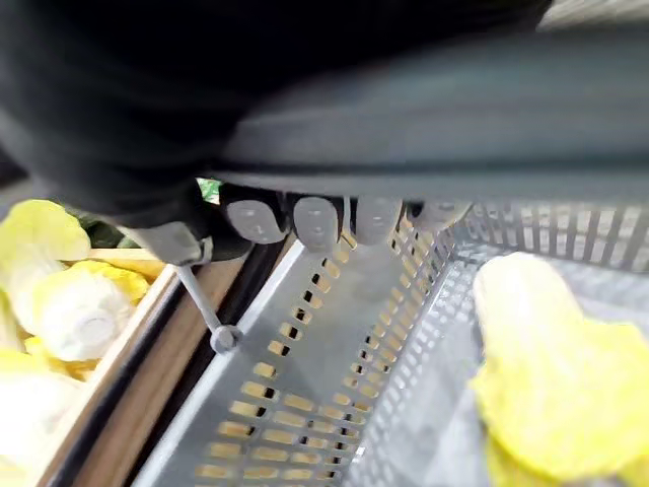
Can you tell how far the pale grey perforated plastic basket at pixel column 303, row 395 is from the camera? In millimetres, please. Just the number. 186
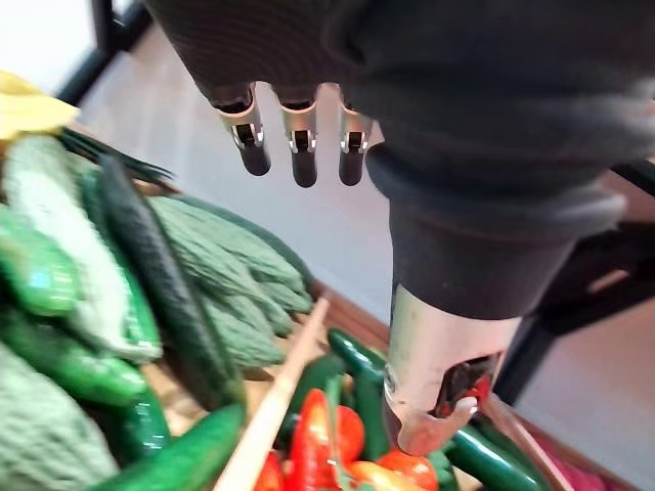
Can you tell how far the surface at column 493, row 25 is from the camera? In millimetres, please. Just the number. 44
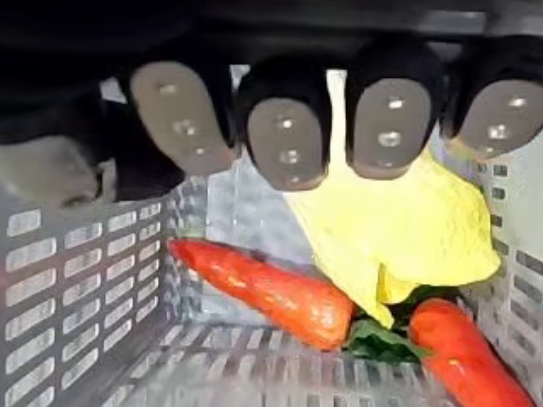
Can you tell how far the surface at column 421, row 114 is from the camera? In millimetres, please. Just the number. 82
